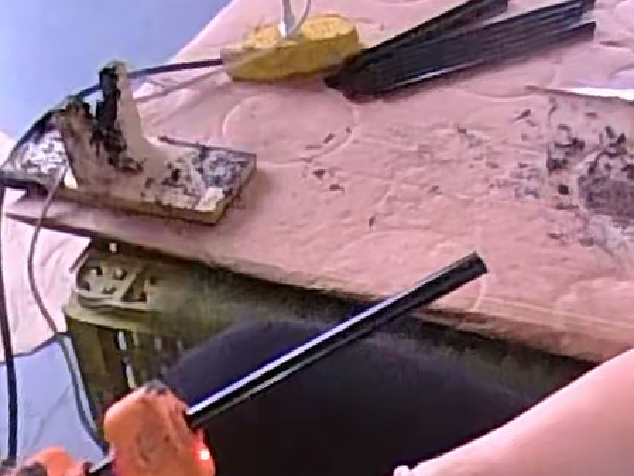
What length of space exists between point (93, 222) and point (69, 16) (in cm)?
126.1

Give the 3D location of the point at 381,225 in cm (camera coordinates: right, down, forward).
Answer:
(5.3, -1.0, 72.0)

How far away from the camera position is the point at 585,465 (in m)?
0.42

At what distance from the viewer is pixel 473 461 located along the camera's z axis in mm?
427

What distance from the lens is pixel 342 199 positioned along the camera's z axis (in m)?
0.74

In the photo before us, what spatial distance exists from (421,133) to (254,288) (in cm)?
22.5

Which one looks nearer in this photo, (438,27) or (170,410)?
(170,410)

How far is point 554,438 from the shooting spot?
42.2cm

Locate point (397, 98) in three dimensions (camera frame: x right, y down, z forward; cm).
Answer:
(7.7, -13.4, 85.1)

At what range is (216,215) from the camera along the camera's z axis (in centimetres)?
73.1

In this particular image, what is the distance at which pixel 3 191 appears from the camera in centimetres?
79.4

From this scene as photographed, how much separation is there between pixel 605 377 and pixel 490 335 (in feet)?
0.65

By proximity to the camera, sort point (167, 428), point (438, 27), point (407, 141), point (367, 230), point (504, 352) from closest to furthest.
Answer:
point (167, 428)
point (504, 352)
point (367, 230)
point (407, 141)
point (438, 27)

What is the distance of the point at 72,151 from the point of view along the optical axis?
0.73 metres

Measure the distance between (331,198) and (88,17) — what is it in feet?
4.28

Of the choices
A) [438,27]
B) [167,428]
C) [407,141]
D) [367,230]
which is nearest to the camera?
[167,428]

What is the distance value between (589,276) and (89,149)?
1.333 ft

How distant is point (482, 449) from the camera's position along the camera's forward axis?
1.419 ft

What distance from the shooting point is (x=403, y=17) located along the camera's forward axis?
3.185ft

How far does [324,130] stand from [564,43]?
292mm

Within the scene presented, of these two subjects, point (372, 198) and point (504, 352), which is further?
point (372, 198)

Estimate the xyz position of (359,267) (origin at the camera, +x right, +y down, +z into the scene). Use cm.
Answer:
(3.3, 2.2, 67.9)

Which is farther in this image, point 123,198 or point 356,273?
point 123,198
